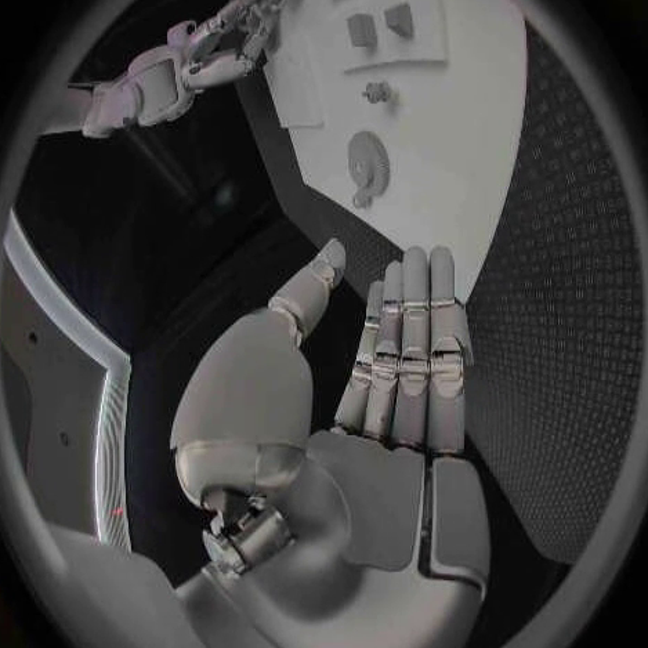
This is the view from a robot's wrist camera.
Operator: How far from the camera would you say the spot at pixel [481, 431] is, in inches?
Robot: 7.8 in
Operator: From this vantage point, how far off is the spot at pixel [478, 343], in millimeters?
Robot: 152 mm
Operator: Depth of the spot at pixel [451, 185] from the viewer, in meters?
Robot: 0.100 m
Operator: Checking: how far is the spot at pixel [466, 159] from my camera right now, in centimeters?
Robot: 7.9 cm
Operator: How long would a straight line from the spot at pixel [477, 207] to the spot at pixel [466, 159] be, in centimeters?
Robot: 2.6 cm
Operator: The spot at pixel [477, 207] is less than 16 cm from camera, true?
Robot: yes
